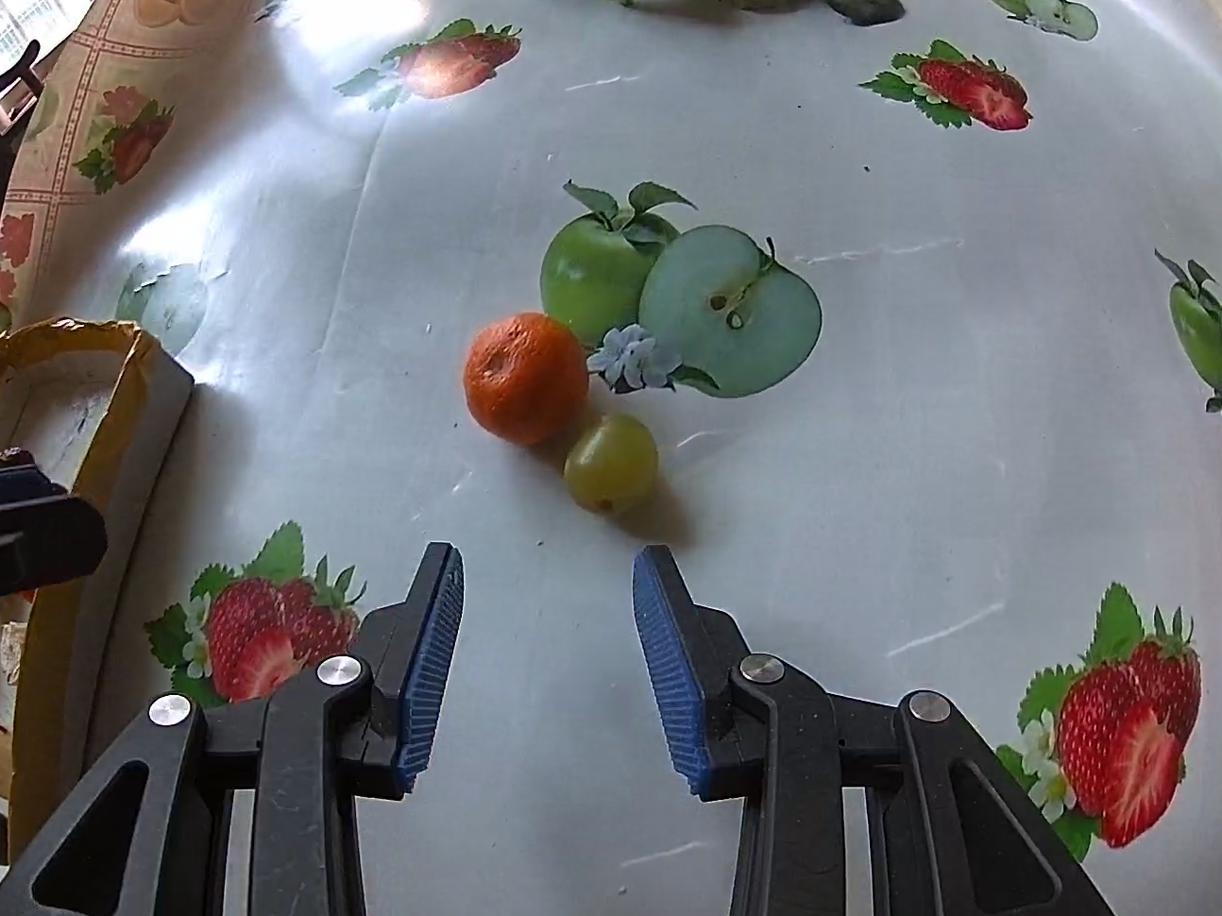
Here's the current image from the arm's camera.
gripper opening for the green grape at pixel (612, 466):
2.5 cm.
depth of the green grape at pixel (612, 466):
14.2 cm.
